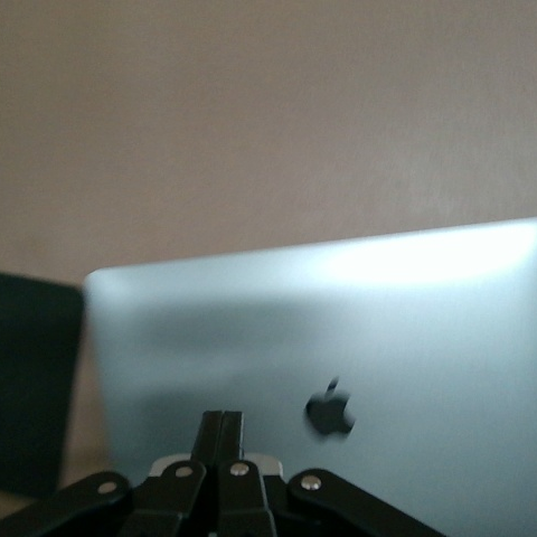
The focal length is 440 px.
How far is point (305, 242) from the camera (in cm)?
28.5
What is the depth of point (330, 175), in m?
0.282
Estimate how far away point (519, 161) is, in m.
0.268
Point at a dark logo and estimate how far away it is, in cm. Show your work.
Pixel: (331, 408)
Edges: (319, 393), (345, 435)
Span in pixels = √((345 − 319)² + (435 − 393)²) = 49 px
Actual span ≈ 3.3 cm
Depth = focal length × actual span / span in pixels = 440 × 3.3 / 49 = 29.6 cm
